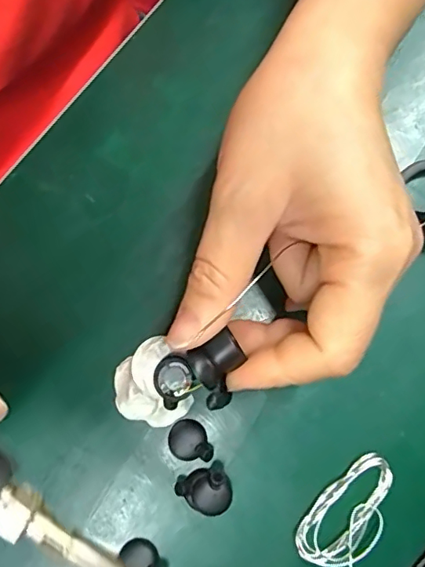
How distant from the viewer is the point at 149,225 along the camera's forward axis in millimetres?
237

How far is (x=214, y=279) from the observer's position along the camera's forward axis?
16.7 centimetres

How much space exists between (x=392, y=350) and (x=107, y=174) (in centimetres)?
15.0

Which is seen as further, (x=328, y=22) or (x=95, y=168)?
(x=95, y=168)

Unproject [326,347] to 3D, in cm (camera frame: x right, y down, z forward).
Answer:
(3.4, 1.9, 16.0)

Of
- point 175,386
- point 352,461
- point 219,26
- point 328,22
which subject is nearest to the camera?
point 328,22

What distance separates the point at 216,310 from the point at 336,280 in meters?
0.039

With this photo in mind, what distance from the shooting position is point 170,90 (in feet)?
0.801

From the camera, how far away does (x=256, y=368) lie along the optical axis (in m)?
0.175

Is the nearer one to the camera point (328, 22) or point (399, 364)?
point (328, 22)

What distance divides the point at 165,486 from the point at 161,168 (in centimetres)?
14.0

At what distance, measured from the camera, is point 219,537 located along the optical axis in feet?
0.726

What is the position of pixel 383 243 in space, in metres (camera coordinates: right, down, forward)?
(0.050, -0.012, 0.155)

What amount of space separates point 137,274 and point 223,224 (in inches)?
3.16

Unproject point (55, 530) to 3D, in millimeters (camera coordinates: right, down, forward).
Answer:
(-43, 67, 146)

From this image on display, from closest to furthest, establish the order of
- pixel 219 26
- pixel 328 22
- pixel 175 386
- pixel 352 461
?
pixel 328 22 → pixel 175 386 → pixel 352 461 → pixel 219 26

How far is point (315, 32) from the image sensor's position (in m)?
0.167

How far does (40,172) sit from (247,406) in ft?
0.467

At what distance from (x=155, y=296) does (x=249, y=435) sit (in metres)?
0.072

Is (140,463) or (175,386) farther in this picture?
(140,463)

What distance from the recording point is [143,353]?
0.201 m

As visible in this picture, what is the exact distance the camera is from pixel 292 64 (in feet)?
0.540

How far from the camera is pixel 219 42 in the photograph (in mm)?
250
